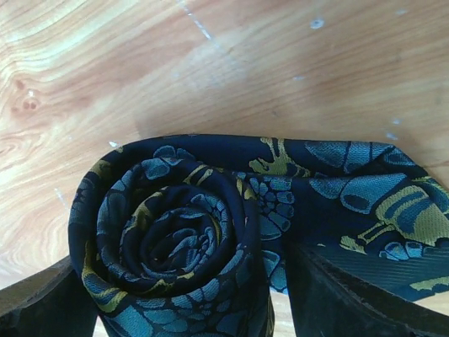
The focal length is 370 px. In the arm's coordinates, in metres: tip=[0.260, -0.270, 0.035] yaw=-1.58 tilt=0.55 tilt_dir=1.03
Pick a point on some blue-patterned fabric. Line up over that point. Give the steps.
Blue-patterned fabric: pixel (194, 205)
Going straight down, the gripper lands at: (196, 248)
Error right in the picture ~ 0.005 m
Error up in the picture ~ 0.029 m
Picture right, in the arm's axes = (cos(yaw), sin(yaw)) = (cos(-1.58), sin(-1.58)) = (-0.009, -1.000)
Picture up, in the arm's axes = (-sin(yaw), cos(yaw)) = (1.000, -0.009)
Move = error right * picture right + error up * picture up = 0.005 * (-0.009, -1.000) + 0.029 * (1.000, -0.009) = (0.029, -0.005) m
Target = tip + move = (0.260, -0.270) + (0.029, -0.005) = (0.289, -0.275) m
Distance to move = sqrt(0.029**2 + (-0.005)**2) = 0.029 m
Already lined up (within 0.02 m)? 0.029 >= 0.02, so no
